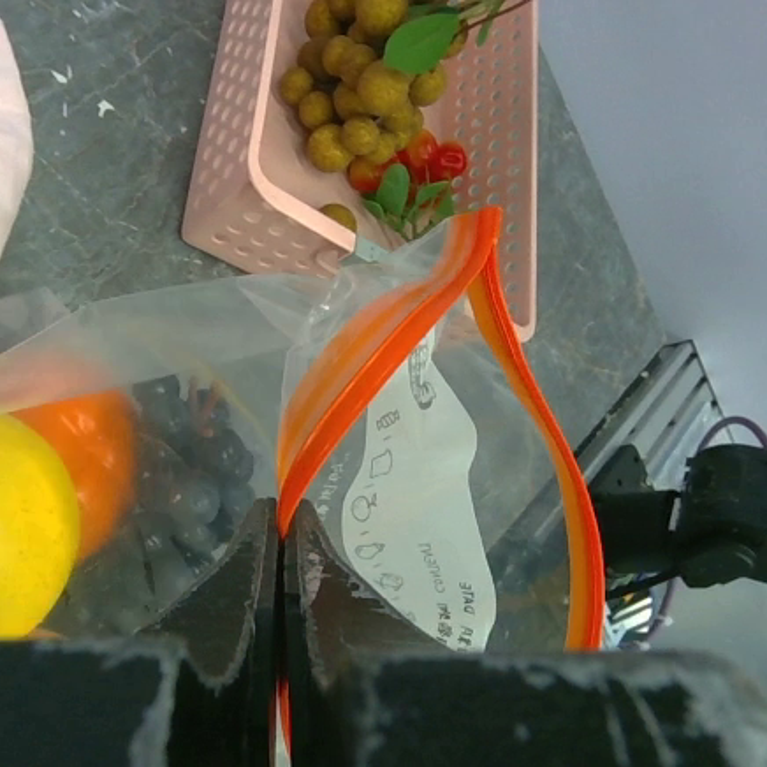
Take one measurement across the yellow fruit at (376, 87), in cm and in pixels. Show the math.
Real size ~ 2.8 cm
Edges: (359, 78), (406, 103)
Apparent size = sqrt((406 - 359)**2 + (103 - 78)**2) = 53 px
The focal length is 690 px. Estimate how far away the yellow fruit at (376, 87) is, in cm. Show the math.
Distance from the camera = focal length * real size / apparent size = 690 * 2.8 / 53 = 36.5 cm
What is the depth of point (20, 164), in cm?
30.5
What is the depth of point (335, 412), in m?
0.123
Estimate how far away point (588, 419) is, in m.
0.594
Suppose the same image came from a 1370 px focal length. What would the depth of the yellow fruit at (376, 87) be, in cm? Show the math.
Distance from the camera = focal length * real size / apparent size = 1370 * 2.8 / 53 = 72.4 cm
